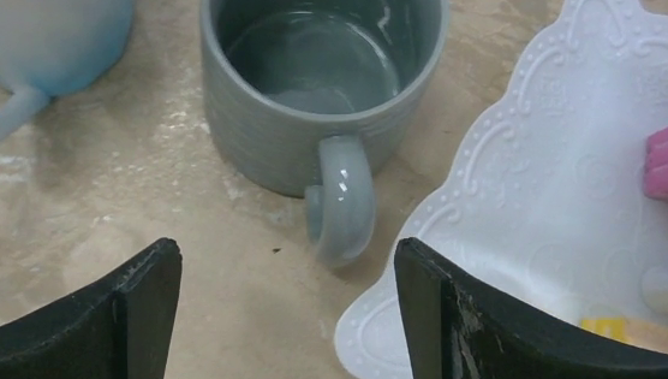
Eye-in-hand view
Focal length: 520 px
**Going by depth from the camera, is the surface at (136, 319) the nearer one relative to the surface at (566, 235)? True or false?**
true

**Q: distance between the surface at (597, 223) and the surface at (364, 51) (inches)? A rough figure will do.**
roughly 6 inches

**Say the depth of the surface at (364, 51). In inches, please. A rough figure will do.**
roughly 10 inches

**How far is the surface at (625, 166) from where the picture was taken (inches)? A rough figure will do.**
roughly 11 inches

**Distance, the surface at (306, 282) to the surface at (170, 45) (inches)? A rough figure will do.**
roughly 6 inches

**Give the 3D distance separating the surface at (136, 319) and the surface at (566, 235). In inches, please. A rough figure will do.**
roughly 9 inches

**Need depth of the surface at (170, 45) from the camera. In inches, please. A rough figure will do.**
roughly 10 inches

